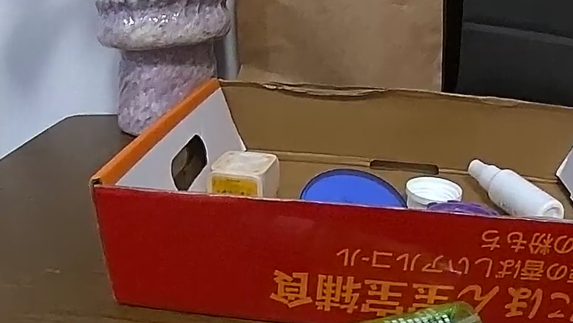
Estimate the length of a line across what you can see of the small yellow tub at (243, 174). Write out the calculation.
Actual size ≈ 4.7 cm
Opposite edges: (211, 171), (279, 176)
Size in pixels = √((279 − 211)² + (176 − 171)²) = 68 px
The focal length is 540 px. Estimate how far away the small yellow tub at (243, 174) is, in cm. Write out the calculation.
Distance from the camera = focal length × actual size / size in pixels = 540 × 4.7 / 68 = 37.3 cm
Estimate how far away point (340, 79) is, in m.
0.498
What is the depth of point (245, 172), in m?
0.357
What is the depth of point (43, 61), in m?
0.629
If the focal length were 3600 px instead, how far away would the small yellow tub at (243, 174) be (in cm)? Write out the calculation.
Distance from the camera = focal length × actual size / size in pixels = 3600 × 4.7 / 68 = 248.8 cm
